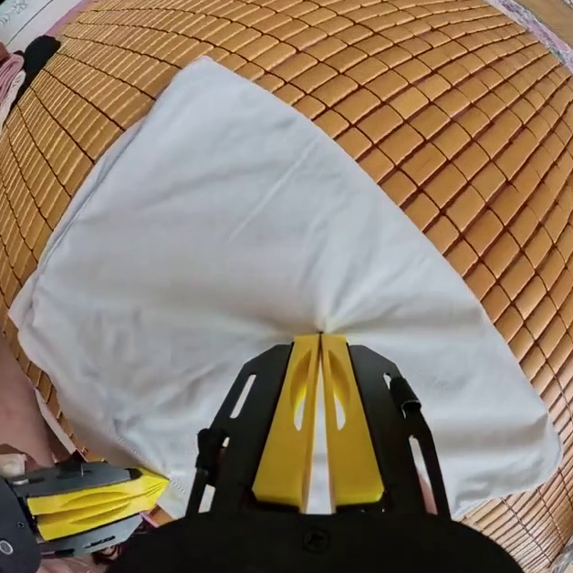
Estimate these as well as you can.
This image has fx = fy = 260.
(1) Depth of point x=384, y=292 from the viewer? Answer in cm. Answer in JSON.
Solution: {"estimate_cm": 15.8}
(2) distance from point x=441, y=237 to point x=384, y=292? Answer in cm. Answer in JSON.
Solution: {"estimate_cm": 6.6}
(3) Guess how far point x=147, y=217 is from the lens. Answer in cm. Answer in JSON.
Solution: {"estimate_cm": 17.4}
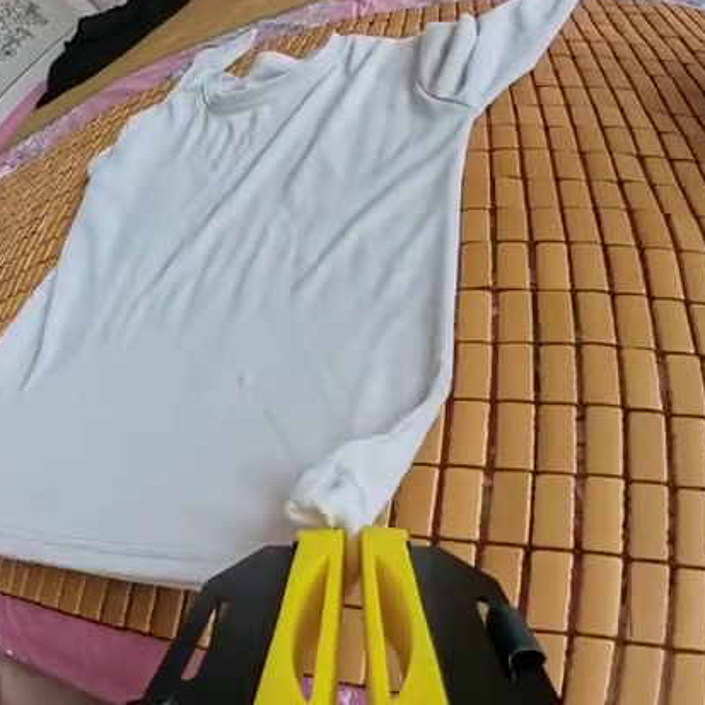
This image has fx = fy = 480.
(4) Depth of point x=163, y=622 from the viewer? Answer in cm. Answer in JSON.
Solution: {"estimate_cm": 24.2}
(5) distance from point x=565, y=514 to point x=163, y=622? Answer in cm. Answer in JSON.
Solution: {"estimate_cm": 24.0}
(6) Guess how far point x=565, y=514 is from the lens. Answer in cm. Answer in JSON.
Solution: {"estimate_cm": 21.0}
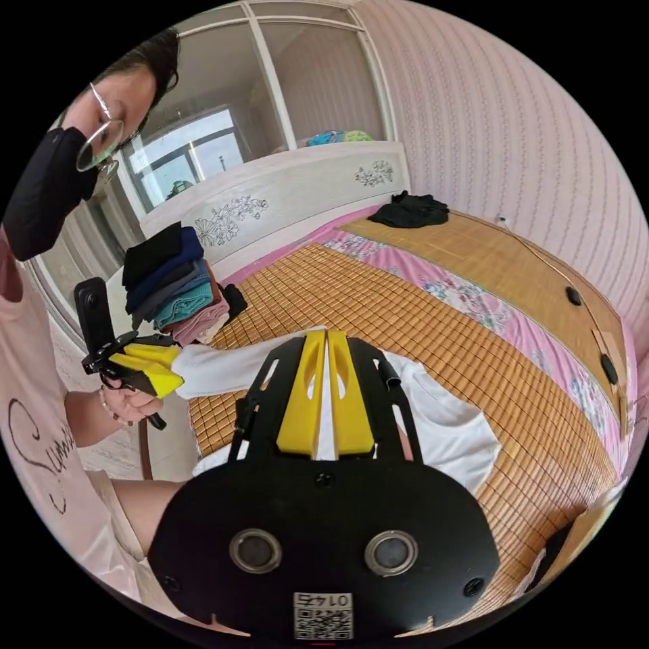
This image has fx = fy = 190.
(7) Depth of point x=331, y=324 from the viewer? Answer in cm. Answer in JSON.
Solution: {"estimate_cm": 68.5}
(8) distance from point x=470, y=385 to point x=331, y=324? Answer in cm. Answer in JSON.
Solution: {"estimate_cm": 50.4}
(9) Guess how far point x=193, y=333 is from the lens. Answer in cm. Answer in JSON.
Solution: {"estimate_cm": 62.8}
